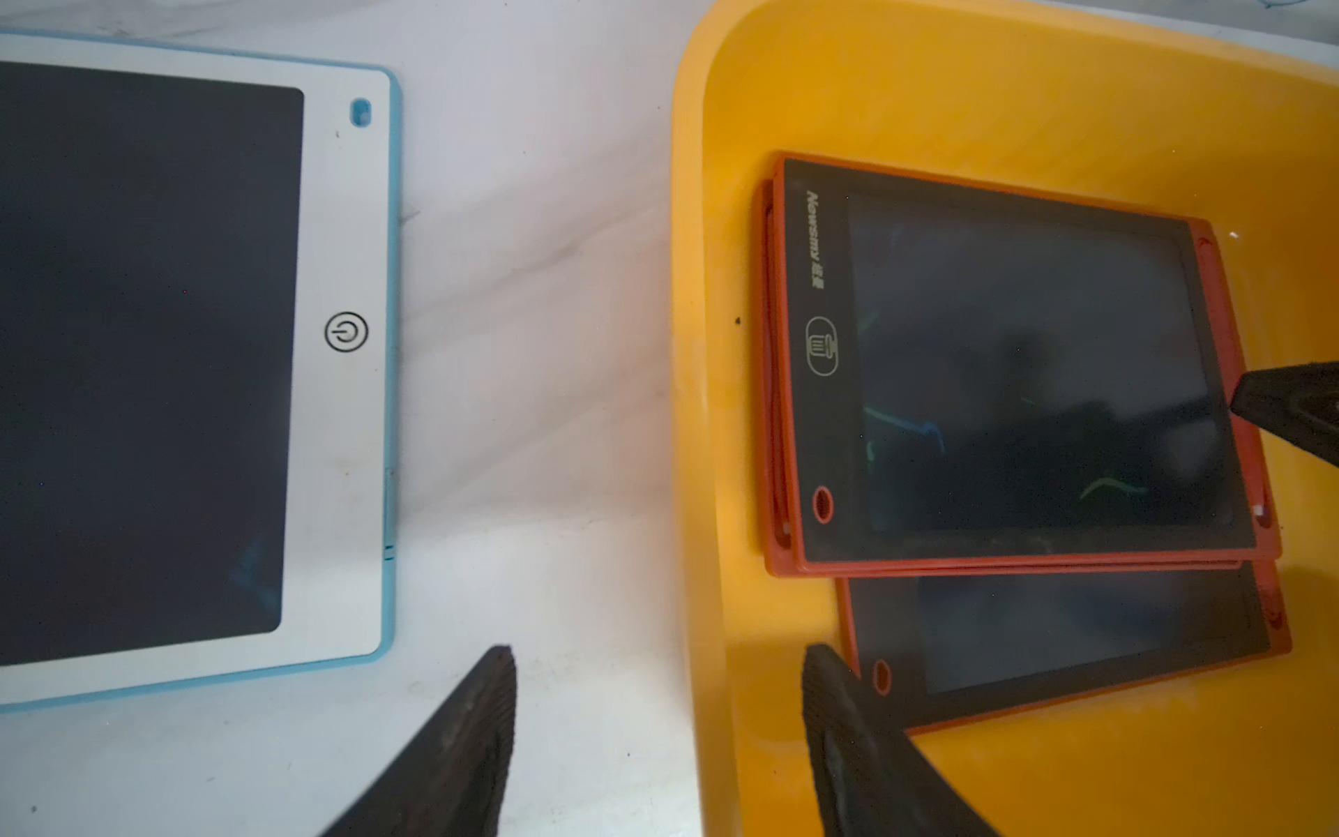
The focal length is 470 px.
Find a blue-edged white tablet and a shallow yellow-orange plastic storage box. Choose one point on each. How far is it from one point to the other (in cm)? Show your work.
Blue-edged white tablet: pixel (202, 190), depth: about 15.1 cm
Shallow yellow-orange plastic storage box: pixel (1001, 91), depth: about 16.3 cm
Difference in the image plane: about 26.9 cm
Depth difference = 16.3 - 15.1 = 1.2 cm
Straight-line distance = sqrt(difference in the image plane^2 + depth difference^2) = sqrt(26.9^2 + 1.2^2) = 26.9 cm
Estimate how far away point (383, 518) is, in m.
0.148
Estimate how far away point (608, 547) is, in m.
0.165
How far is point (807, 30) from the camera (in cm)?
13.8
